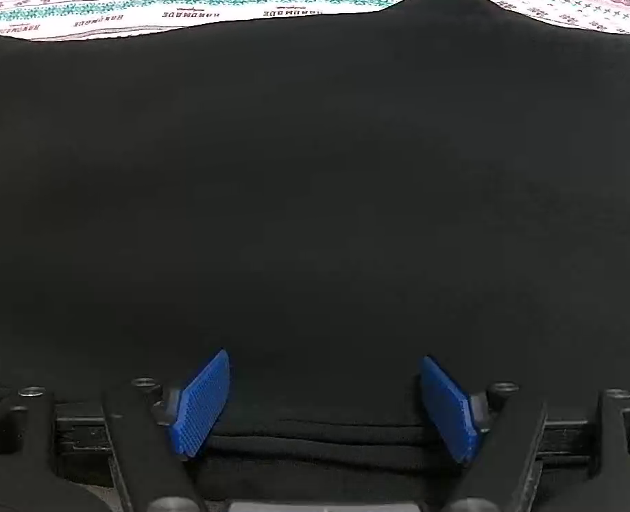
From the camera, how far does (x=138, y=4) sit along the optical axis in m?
0.303

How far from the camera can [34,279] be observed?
15.6 centimetres

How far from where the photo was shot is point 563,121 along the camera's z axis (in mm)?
221

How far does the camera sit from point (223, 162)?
190 mm

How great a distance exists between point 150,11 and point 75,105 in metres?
0.124

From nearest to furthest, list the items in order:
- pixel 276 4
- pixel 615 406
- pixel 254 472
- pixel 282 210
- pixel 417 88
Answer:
pixel 615 406, pixel 254 472, pixel 282 210, pixel 417 88, pixel 276 4

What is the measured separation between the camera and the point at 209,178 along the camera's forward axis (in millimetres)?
186

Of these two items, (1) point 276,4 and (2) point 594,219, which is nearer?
(2) point 594,219

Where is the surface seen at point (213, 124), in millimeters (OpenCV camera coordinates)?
(-42, -54, 202)

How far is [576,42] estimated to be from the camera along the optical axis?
264 mm

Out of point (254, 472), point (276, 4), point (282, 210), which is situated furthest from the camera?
point (276, 4)

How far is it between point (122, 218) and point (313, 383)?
9.0 cm

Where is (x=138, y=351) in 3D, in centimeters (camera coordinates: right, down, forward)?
(-5.3, 2.9, 14.4)

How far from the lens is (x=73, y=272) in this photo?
15.9 centimetres

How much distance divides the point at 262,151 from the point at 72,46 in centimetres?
14.2

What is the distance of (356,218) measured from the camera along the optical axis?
0.177 metres

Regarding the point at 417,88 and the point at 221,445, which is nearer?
the point at 221,445

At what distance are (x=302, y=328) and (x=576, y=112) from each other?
0.182 meters

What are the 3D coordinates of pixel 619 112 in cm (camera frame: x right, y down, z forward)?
(16.4, -7.7, 23.3)

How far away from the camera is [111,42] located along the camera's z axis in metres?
0.247

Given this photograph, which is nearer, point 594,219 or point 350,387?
point 350,387

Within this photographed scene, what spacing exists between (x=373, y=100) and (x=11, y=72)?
0.616 ft
